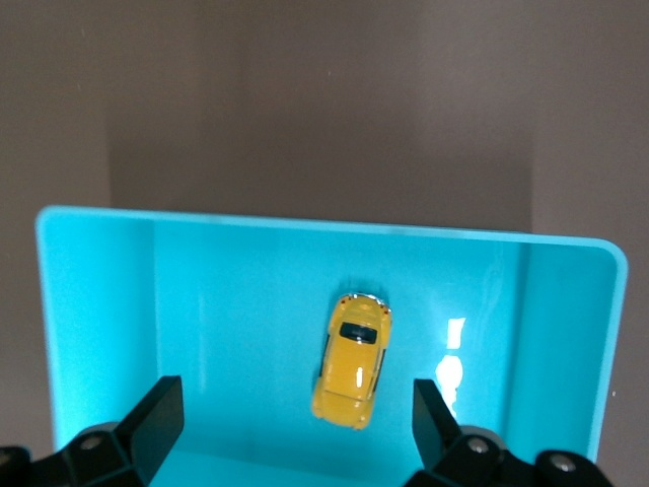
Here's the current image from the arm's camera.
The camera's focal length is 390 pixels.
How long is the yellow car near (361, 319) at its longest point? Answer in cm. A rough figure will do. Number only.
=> 10
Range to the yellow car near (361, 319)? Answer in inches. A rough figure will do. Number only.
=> 11
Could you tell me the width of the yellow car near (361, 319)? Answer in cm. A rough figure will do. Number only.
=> 4
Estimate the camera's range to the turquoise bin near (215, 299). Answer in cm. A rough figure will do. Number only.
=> 33
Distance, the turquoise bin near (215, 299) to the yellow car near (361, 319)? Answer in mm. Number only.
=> 128
